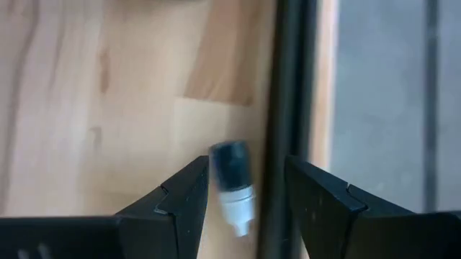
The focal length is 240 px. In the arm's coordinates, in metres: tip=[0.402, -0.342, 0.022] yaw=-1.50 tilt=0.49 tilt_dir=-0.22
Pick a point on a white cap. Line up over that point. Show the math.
White cap: at (238, 206)
Going straight down, the gripper lands at: (246, 168)
Gap right in the picture ≈ -0.004 m
Gap up in the picture ≈ -0.020 m
Picture right, in the arm's axes = (cos(yaw), sin(yaw)) = (cos(-1.50), sin(-1.50)) = (0.071, -0.997)
Picture up, in the arm's axes = (-sin(yaw), cos(yaw)) = (0.997, 0.071)
Move = gap right × picture right + gap up × picture up = -0.004 × (0.071, -0.997) + (-0.020) × (0.997, 0.071) = (-0.020, 0.003) m
New position = tip + move = (0.402, -0.342) + (-0.020, 0.003) = (0.382, -0.339) m
Distance to move = √((-0.020)² + 0.003²) = 0.02022 m
Lined up before moving (within 0.02 m)? 0.02022 ≥ 0.02, so no
